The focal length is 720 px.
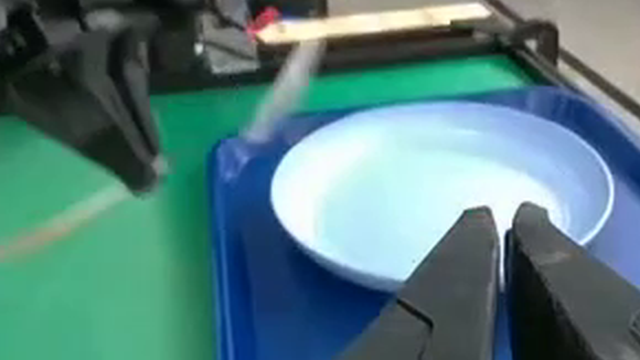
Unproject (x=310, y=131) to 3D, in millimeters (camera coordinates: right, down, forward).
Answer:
(-7, -45, 663)

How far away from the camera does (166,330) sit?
0.491 metres

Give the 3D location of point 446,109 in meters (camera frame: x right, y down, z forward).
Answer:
(0.112, -0.062, 0.622)

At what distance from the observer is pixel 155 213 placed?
1.955 feet

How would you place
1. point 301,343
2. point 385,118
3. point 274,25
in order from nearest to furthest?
point 301,343, point 385,118, point 274,25

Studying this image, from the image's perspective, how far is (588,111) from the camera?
622 mm

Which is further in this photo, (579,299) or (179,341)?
(179,341)

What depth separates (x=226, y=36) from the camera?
80.7 centimetres

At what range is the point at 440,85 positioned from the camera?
0.764 metres

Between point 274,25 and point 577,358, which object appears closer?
point 577,358

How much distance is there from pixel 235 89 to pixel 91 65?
0.453 m

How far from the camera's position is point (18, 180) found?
2.126 ft

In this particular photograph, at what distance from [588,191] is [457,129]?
13.9 cm

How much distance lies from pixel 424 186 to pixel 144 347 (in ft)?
0.774

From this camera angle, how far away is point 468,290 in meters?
0.077

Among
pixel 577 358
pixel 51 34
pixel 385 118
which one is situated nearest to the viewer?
pixel 577 358

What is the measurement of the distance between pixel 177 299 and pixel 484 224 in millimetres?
437

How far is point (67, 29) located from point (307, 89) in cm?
47.3

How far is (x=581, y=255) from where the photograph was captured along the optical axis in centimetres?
8.3

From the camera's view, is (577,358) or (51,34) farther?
(51,34)

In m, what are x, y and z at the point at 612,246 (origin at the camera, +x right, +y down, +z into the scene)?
(0.208, 0.048, 0.491)

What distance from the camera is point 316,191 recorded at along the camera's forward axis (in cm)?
57.2

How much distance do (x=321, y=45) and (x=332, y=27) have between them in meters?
0.054
